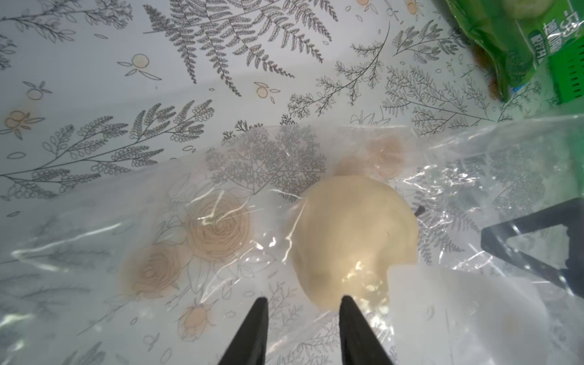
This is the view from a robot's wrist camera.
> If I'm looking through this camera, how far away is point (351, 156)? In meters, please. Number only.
0.184
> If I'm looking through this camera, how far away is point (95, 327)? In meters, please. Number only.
0.128
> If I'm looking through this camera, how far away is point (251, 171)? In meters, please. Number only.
0.157
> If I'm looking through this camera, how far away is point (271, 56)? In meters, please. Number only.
0.164
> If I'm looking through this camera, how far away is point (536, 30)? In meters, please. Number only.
0.187
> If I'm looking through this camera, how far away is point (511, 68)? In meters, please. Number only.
0.221
